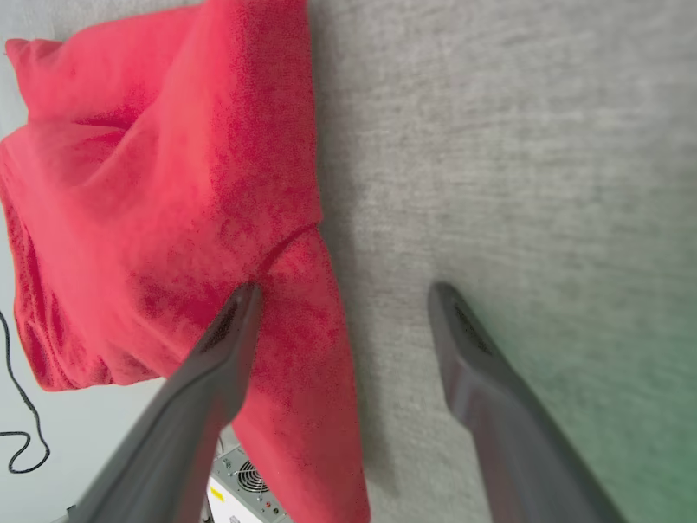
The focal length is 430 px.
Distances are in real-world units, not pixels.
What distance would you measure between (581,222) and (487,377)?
0.032 metres

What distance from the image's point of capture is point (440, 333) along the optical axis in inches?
3.57

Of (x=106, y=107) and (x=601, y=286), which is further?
(x=106, y=107)

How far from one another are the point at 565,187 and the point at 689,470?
5.8 centimetres

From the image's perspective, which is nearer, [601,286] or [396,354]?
[601,286]

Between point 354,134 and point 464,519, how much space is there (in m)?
0.115

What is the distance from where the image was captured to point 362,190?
104mm

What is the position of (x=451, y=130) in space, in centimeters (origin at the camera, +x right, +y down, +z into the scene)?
(2.0, -2.6, 8.4)

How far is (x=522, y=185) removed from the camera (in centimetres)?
7.9

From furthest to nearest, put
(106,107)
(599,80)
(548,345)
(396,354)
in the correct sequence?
(106,107), (396,354), (548,345), (599,80)

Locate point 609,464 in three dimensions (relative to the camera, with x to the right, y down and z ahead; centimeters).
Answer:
(5.4, 4.2, 8.6)

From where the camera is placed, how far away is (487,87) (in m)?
0.077

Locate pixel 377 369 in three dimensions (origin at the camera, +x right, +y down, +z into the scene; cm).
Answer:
(0.8, 3.2, 12.6)

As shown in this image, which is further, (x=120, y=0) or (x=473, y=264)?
(x=120, y=0)

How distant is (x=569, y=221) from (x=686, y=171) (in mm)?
18

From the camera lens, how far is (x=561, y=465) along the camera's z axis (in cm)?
6.3

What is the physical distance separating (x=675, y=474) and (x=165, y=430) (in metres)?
0.093

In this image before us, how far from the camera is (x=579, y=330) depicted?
0.081m

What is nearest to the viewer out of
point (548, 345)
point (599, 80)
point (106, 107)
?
point (599, 80)

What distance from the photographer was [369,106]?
0.095 m

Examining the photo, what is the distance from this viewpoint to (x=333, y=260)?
0.391 feet

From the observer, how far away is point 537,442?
6.7 centimetres

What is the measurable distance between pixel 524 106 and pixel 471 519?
114 mm
